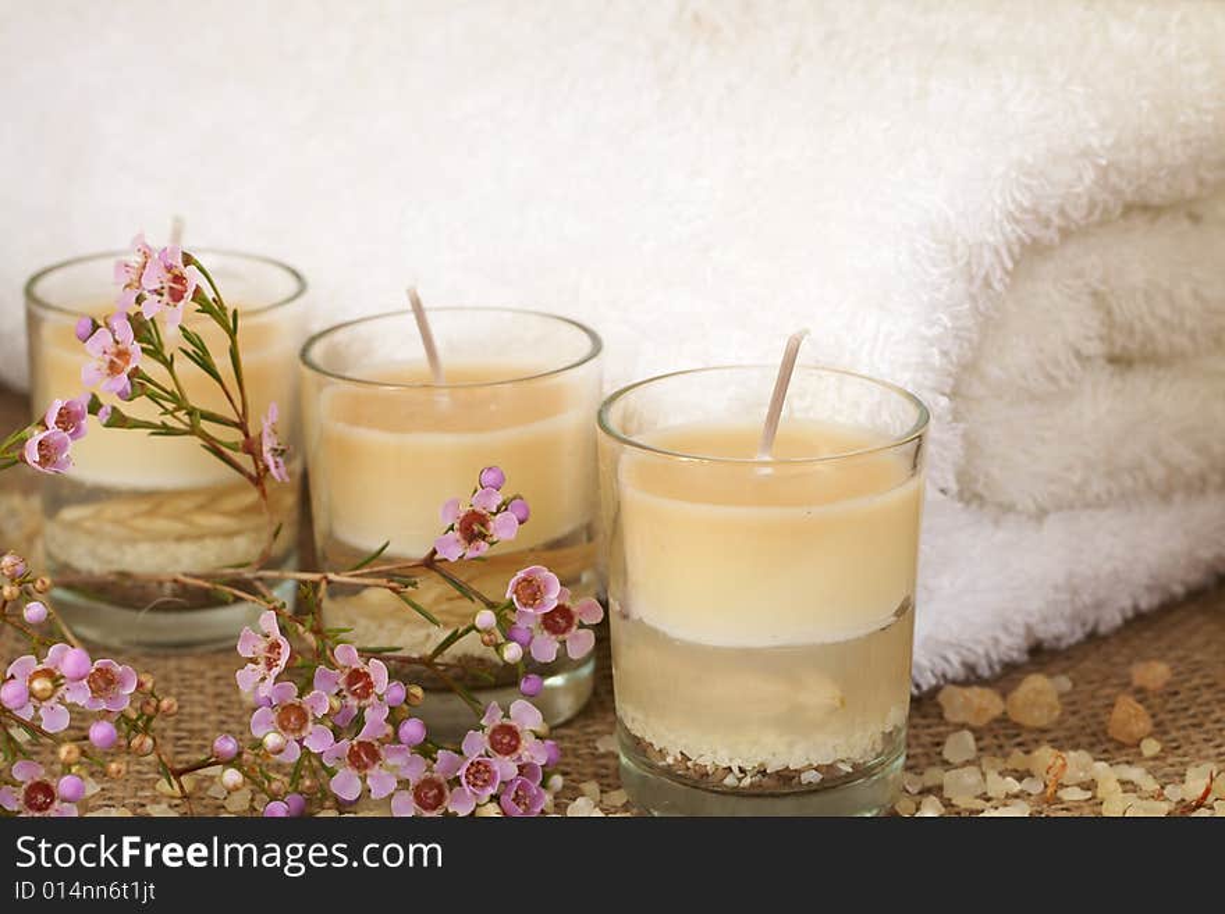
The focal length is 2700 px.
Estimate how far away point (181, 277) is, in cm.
44.4
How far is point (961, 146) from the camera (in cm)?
45.9
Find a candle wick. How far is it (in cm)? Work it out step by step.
Position in the image: (780, 394)
Opposite edges: (762, 459), (799, 330)
Apparent size = sqrt((799 - 762)^2 + (459 - 330)^2) = 134 px
Actual size: about 2.1 cm
Depth = focal length * actual size / apparent size = 2700 * 2.1 / 134 = 42.3 cm
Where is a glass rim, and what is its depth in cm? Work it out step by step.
Position in the image: (766, 461)
Opposite edges: (596, 422), (930, 416)
Apparent size = sqrt((930 - 596)^2 + (422 - 416)^2) = 334 px
Actual size: about 5.3 cm
Depth = focal length * actual size / apparent size = 2700 * 5.3 / 334 = 42.8 cm
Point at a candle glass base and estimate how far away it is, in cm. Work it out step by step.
Position in the image: (763, 802)
Opposite edges: (621, 785), (897, 788)
Apparent size = sqrt((897 - 621)^2 + (788 - 785)^2) = 276 px
Actual size: about 4.4 cm
Depth = focal length * actual size / apparent size = 2700 * 4.4 / 276 = 43.0 cm
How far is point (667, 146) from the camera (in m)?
0.498
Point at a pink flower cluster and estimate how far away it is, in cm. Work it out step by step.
Position in the image: (380, 744)
Opposite edges: (238, 683), (544, 789)
Apparent size = sqrt((544 - 238)^2 + (789 - 683)^2) = 324 px
Actual size: about 5.2 cm
Depth = focal length * actual size / apparent size = 2700 * 5.2 / 324 = 43.3 cm
